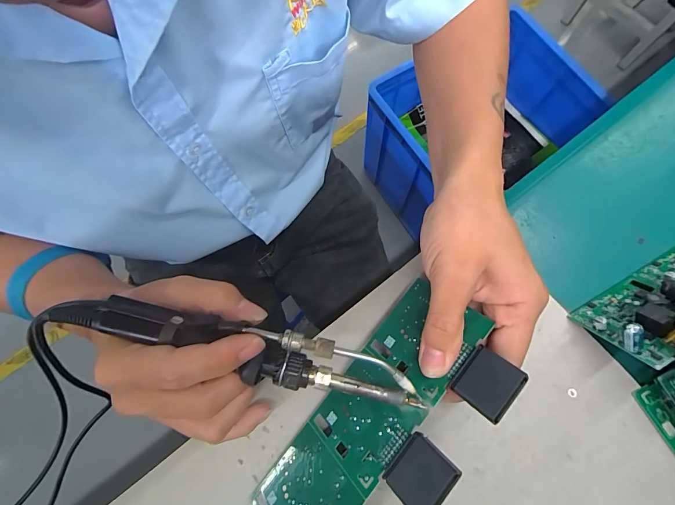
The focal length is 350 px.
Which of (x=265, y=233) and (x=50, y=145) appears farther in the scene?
(x=265, y=233)

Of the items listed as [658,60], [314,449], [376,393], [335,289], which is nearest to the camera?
[376,393]

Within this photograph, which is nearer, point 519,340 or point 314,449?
point 519,340

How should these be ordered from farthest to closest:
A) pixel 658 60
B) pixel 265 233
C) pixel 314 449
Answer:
pixel 658 60 → pixel 265 233 → pixel 314 449

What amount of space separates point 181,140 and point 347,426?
25.3cm

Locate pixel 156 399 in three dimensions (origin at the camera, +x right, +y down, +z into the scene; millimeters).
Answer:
(-99, 81, 190)

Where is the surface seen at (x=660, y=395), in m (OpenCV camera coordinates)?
(0.219, 0.097, 0.234)

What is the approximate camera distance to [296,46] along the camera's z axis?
264mm

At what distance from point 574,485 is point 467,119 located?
0.257 meters

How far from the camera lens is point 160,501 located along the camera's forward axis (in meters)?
0.233

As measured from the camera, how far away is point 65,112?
0.711ft

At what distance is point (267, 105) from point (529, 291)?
243 millimetres

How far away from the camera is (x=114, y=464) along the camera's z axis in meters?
0.791

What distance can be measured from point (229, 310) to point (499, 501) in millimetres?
218

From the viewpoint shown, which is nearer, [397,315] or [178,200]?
[397,315]

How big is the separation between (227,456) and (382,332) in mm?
139

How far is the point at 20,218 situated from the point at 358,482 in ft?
0.979

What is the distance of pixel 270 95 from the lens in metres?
0.285

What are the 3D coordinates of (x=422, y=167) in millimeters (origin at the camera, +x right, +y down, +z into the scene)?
(181, -182, 735)

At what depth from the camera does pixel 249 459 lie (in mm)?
237

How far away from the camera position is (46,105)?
208mm

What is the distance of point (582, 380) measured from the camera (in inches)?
9.59

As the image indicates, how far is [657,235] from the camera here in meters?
0.269
